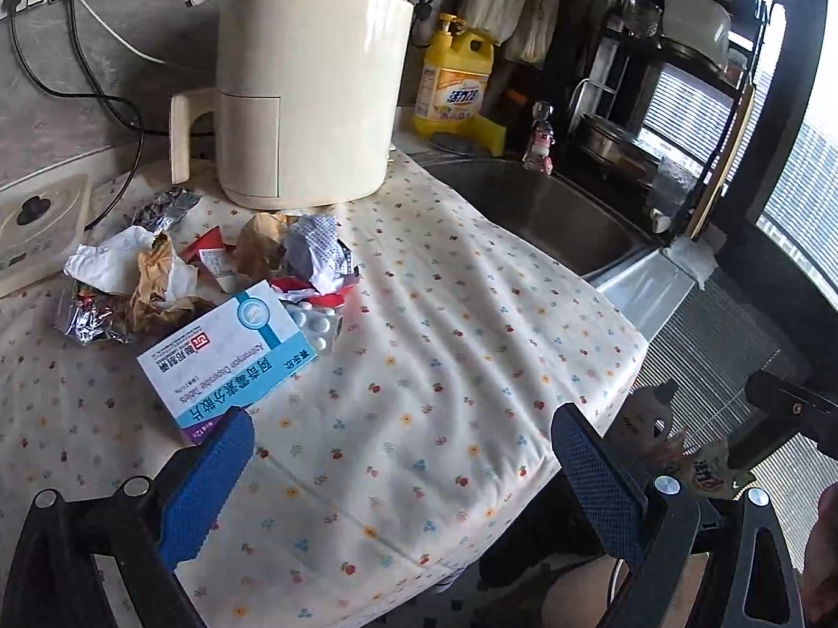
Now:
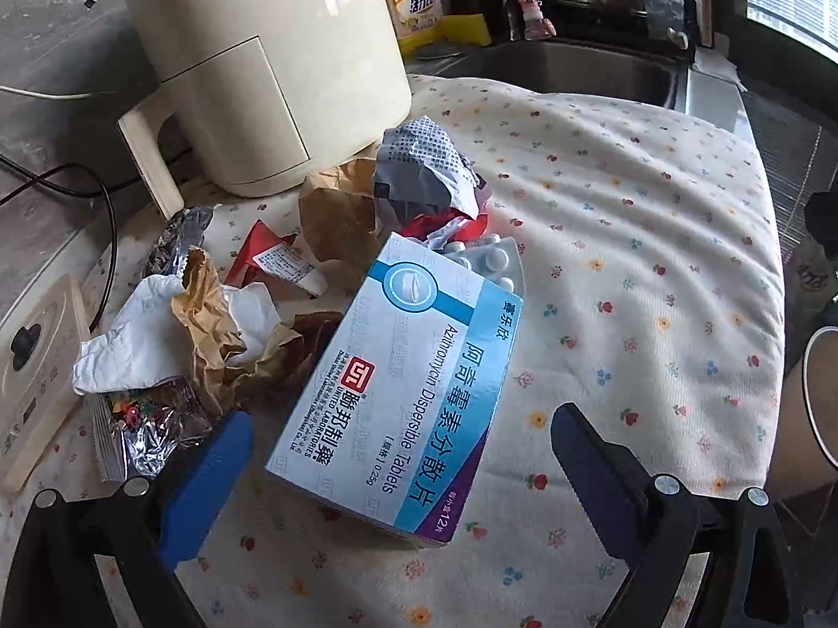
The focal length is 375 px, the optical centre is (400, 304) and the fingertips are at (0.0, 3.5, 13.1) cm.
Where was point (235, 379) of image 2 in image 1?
[150, 313]
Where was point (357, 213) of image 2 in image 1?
[271, 255]
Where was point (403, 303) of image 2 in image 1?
[243, 320]
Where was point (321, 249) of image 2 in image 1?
[241, 265]
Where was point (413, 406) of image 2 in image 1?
[216, 370]
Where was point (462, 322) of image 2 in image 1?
[269, 346]
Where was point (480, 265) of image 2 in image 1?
[310, 323]
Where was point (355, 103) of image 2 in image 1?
[329, 172]
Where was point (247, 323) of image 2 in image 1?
[175, 286]
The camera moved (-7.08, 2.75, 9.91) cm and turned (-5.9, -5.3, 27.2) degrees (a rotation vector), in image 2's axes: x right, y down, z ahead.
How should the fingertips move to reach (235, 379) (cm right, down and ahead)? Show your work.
Same point in image 1: (150, 313)
Lens distortion: too large to triangulate
Depth ≈ 14.4 cm
Right of the camera ≈ -6.9 cm
Down from the camera ≈ 3.2 cm
Offset = (right, down, depth) − fingertips = (-6.9, 3.2, 14.4) − (0.0, 3.5, 13.1) = (-6.9, -0.3, 1.3) cm
If I closed now, would that point be between the fingertips? no
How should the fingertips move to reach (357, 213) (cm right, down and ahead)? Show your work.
Same point in image 1: (271, 255)
Lens distortion: too large to triangulate
Depth ≈ 19.9 cm
Right of the camera = (x − centre x) × depth ÷ focal length = (357 − 400) × 19.9 ÷ 375 = -2.3 cm
Down from the camera = (y − centre y) × depth ÷ focal length = (213 − 304) × 19.9 ÷ 375 = -4.8 cm
Offset = (right, down, depth) − fingertips = (-2.3, -4.8, 19.9) − (0.0, 3.5, 13.1) = (-2.3, -8.3, 6.8) cm
If I closed now, would that point be between the fingertips? no
